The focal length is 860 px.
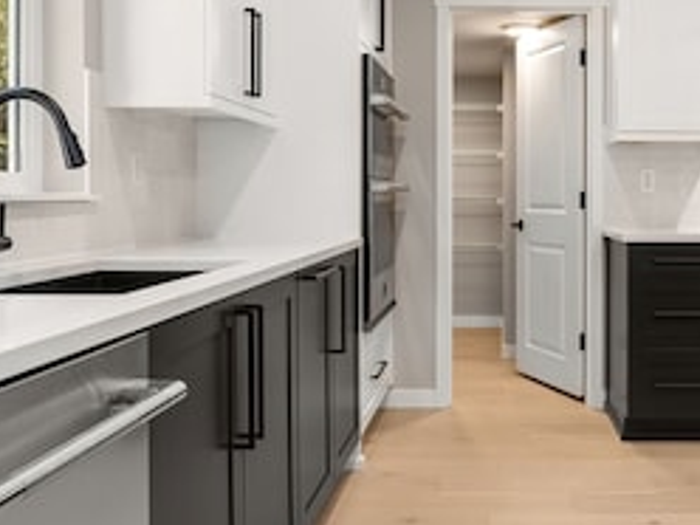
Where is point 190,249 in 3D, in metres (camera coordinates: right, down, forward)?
(-0.49, -0.05, 2.92)

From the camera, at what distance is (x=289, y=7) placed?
3559mm

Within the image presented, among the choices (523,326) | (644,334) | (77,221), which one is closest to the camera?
(77,221)

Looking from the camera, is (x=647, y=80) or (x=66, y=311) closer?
(x=66, y=311)

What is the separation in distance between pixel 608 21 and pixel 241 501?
325 cm

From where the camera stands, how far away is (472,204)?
732 cm

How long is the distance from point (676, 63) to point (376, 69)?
57.5 inches

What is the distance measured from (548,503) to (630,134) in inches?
72.4

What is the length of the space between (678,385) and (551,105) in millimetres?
1741

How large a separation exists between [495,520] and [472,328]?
4.26 metres

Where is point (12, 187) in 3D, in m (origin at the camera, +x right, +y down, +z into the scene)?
(-0.85, -0.20, 2.42)

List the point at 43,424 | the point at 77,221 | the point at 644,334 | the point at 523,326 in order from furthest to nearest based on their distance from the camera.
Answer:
the point at 523,326
the point at 644,334
the point at 77,221
the point at 43,424

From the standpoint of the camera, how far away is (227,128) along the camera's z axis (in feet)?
11.7

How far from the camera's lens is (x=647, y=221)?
13.9ft

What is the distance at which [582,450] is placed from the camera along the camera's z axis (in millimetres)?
3617

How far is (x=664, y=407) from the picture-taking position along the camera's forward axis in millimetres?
3720

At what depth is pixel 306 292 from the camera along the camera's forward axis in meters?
2.53

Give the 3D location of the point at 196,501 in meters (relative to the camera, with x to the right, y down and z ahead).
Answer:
(-0.25, 0.41, 1.61)

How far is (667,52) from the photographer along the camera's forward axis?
385cm

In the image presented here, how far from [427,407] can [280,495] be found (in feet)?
7.25

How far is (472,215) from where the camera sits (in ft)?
24.0

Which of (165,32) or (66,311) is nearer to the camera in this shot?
(66,311)

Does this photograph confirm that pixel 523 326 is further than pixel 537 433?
Yes
